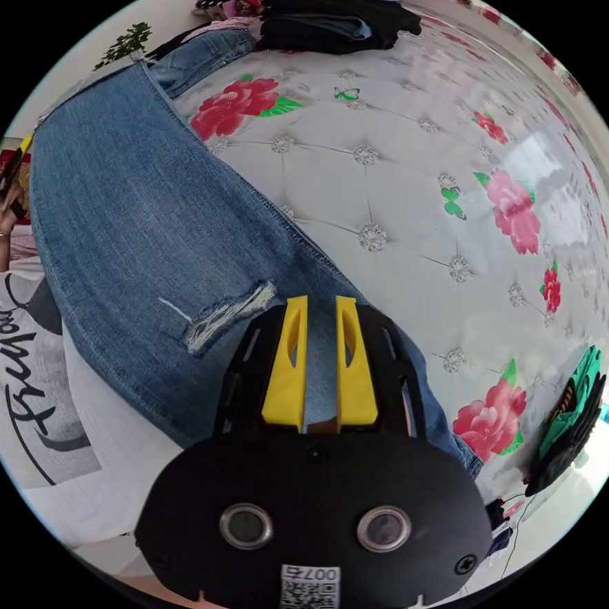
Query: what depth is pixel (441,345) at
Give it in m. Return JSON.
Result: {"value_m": 0.214}
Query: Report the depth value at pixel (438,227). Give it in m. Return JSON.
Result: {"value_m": 0.205}
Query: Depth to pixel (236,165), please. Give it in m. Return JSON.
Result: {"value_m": 0.244}
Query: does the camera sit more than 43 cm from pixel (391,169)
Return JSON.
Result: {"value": false}
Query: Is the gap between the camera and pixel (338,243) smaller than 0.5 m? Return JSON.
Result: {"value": true}
